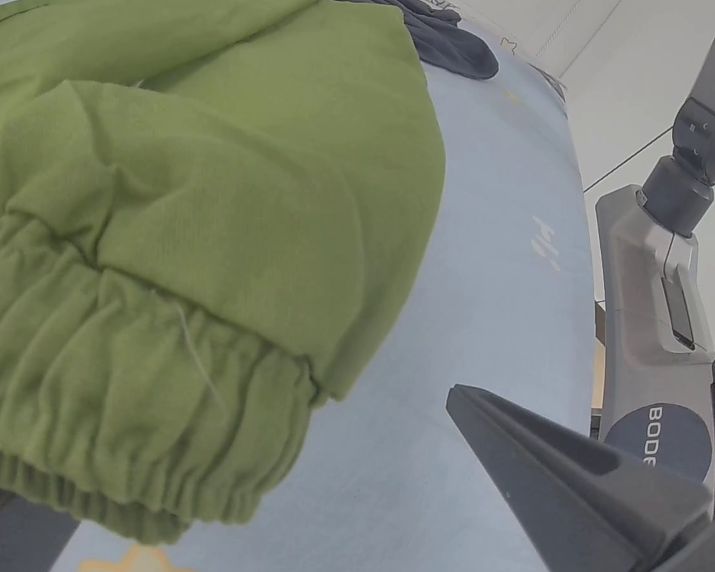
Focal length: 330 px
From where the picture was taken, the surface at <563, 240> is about 27.5 centimetres away.
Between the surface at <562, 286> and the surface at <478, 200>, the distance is 9.1 centimetres.
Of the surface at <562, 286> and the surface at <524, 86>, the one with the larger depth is the surface at <524, 86>.
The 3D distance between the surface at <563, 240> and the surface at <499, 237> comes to 9.9 centimetres.
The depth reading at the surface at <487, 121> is 33.3 centimetres.
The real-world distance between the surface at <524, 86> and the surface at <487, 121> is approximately 29.3 centimetres.
